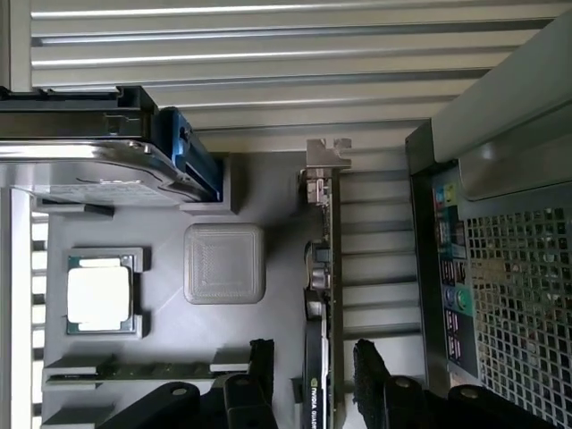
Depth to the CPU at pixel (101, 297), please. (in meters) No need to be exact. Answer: 0.24 meters.
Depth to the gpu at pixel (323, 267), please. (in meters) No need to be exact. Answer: 0.19 meters.
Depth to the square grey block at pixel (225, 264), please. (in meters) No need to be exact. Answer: 0.12 meters.
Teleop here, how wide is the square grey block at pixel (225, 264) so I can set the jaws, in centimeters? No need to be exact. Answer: 3 centimeters.
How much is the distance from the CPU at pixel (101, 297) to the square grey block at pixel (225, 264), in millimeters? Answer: 166 millimeters.
